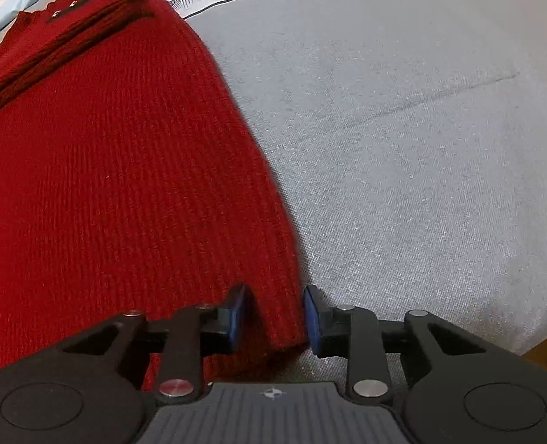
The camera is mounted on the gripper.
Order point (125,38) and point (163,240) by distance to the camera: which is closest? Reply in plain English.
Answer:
Point (163,240) is nearer.
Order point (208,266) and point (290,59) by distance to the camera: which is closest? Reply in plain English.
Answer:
Point (208,266) is nearer.
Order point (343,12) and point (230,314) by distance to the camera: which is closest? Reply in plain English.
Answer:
Point (230,314) is nearer.
